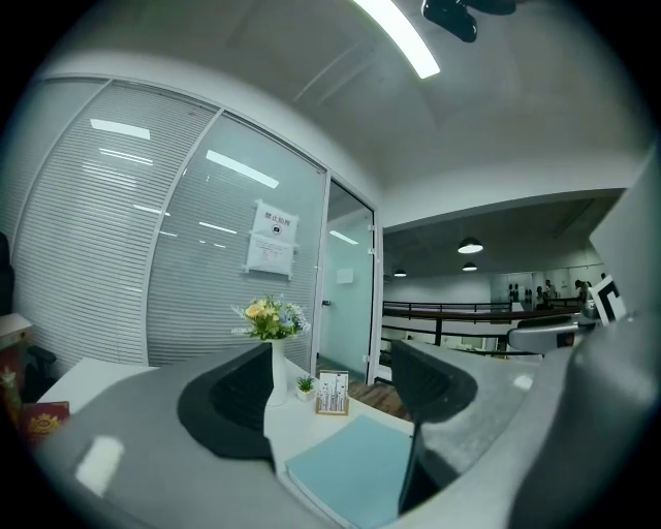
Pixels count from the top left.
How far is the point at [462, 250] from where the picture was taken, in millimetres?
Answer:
The depth is 2505 millimetres.
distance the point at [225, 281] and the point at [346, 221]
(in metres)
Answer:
Looks like 1.619 metres.
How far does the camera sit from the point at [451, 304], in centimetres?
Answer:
That's 451.9 centimetres.
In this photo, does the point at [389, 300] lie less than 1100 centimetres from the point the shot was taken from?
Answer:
Yep
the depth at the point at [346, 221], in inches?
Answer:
79.1 inches or so.
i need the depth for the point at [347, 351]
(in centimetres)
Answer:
Looks like 188.4 centimetres.
